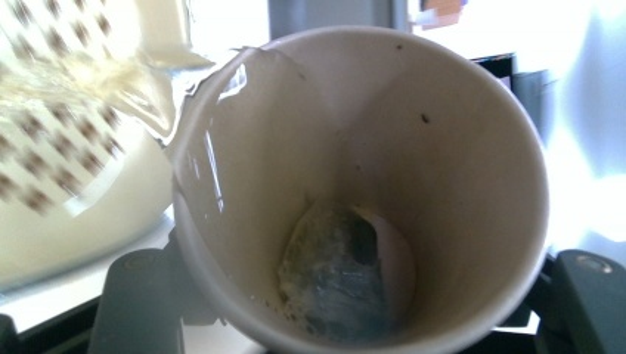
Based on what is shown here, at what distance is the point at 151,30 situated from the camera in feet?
0.463

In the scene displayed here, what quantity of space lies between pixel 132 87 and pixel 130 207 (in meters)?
0.054

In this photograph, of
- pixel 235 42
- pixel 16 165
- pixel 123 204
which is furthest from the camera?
pixel 235 42

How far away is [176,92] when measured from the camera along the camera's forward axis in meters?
0.144

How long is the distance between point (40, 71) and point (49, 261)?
6.5 centimetres

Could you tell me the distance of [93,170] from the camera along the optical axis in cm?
12.6

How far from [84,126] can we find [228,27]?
287 millimetres

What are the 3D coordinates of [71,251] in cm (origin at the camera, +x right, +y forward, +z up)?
(-8.0, 10.6, -2.5)

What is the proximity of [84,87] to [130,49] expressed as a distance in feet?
0.095

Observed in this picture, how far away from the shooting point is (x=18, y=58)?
0.343 ft

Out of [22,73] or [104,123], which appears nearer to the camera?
[22,73]

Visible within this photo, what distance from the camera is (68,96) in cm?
11.8

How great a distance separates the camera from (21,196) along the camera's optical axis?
104 millimetres

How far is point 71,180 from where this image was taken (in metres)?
0.118

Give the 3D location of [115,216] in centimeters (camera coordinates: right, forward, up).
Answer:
(-7.5, 12.2, -1.5)

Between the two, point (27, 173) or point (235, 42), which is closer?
point (27, 173)

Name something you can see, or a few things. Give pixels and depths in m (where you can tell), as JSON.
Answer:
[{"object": "tan paper cup", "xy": [355, 148]}, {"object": "perforated insert", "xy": [45, 155], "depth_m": 0.111}, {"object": "wet tea bag", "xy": [335, 272]}]

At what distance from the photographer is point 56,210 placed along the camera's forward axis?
11.3 centimetres
